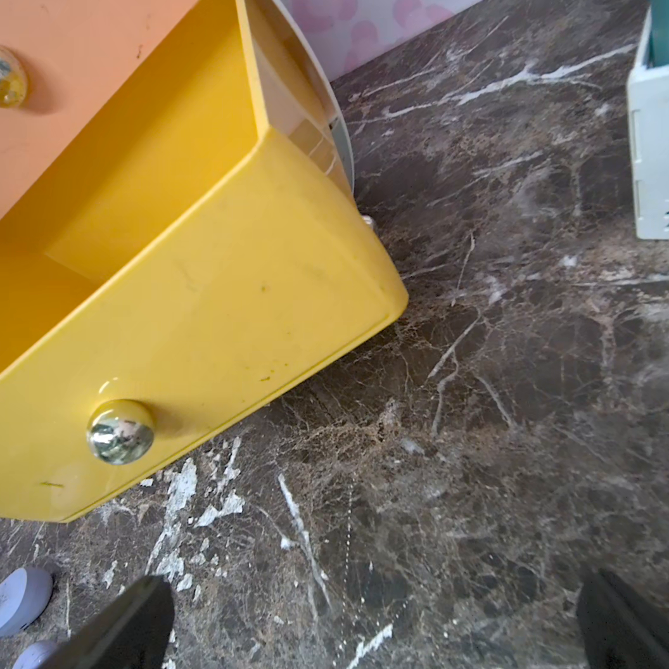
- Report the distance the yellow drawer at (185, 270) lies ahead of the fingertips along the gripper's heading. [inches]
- about 2.3 inches
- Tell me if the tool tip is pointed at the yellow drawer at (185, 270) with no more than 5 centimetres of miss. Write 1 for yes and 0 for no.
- 0
